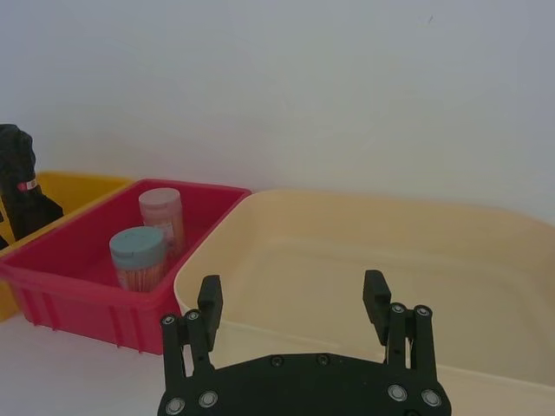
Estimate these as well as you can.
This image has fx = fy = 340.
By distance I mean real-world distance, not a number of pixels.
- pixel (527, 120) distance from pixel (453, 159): 8.0 cm.
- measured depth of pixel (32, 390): 28.3 cm.
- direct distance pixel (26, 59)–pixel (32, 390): 45.5 cm.
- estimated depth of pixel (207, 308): 15.4 cm.
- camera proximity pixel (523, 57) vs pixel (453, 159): Pixel (523, 57).
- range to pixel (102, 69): 47.0 cm.
